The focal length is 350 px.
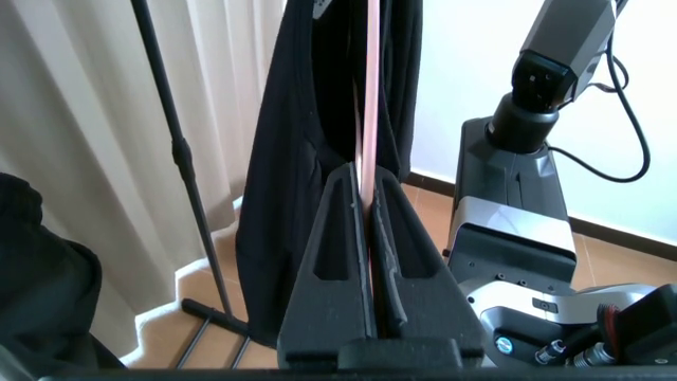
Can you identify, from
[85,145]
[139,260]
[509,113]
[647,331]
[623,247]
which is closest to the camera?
[647,331]

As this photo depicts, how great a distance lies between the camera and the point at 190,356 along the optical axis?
110.6cm

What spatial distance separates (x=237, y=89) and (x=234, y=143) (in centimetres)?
21.2

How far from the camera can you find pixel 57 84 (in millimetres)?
617

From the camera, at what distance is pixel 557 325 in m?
0.343

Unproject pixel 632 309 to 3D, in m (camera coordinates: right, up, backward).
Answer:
(0.234, -0.098, -0.267)

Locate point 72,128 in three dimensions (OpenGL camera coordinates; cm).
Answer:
(-52.4, 11.3, -67.6)

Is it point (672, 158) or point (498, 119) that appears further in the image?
point (672, 158)

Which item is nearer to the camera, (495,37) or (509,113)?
(509,113)

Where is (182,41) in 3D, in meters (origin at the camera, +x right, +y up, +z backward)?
(-0.373, 0.350, -0.830)

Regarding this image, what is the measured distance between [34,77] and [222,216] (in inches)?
33.11

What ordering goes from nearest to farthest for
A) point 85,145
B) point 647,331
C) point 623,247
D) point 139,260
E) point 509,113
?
point 647,331
point 509,113
point 85,145
point 139,260
point 623,247

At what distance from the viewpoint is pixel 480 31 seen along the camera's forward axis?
3.827 ft

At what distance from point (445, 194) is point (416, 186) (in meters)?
0.144

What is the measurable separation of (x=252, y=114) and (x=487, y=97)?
2.899 feet

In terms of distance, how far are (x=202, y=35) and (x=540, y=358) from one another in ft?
3.146

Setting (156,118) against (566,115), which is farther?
(566,115)

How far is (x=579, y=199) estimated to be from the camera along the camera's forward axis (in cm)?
144.4

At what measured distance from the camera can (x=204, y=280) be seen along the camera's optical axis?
51.30 inches

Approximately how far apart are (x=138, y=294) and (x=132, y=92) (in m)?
0.684

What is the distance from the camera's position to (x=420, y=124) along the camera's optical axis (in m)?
1.474

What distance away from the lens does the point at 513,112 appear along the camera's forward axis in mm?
504

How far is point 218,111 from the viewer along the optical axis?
107.5cm
